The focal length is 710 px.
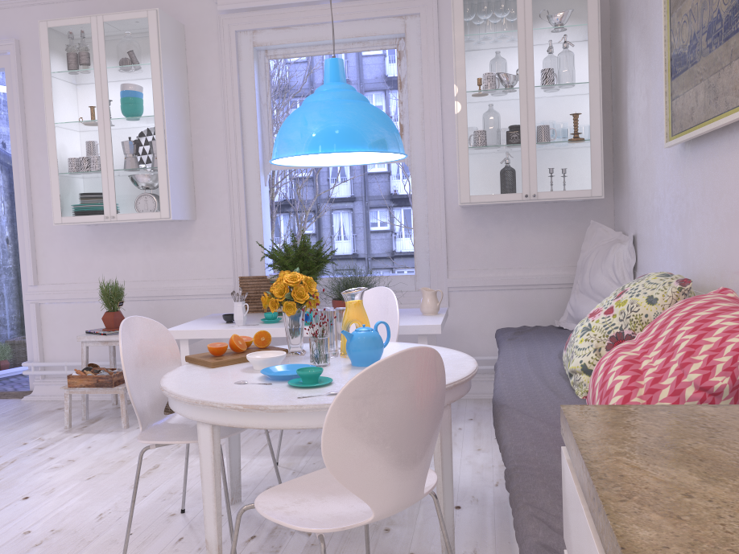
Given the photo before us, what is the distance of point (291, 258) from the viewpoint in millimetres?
4154

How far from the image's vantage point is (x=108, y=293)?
445 cm

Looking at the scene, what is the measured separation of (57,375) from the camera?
16.8ft

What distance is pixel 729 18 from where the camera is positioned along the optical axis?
213 centimetres

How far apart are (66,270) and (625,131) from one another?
3821 millimetres

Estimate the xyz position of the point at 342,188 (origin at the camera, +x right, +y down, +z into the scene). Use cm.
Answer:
(-31, -100, 809)

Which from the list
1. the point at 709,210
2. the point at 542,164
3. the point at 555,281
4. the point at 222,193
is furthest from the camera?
the point at 222,193

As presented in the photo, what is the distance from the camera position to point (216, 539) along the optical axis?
2213mm

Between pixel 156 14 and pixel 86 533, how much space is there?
3109 millimetres

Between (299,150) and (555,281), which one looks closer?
(299,150)

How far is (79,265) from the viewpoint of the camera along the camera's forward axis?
5040mm

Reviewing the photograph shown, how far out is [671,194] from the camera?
122 inches

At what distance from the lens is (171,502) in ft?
9.92

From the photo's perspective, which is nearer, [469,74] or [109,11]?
[469,74]

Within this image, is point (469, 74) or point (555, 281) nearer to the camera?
point (469, 74)

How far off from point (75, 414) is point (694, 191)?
388 cm

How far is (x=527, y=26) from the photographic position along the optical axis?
4064 mm

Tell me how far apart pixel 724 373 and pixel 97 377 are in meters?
3.50

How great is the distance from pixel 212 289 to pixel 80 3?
85.3 inches

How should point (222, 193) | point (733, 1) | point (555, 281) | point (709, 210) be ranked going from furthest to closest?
point (222, 193)
point (555, 281)
point (709, 210)
point (733, 1)

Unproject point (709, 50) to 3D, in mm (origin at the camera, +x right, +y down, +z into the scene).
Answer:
(1101, -735, 2324)

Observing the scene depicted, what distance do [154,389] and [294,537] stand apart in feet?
2.50

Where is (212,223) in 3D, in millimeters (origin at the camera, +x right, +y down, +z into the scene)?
(-1074, -368, 4861)
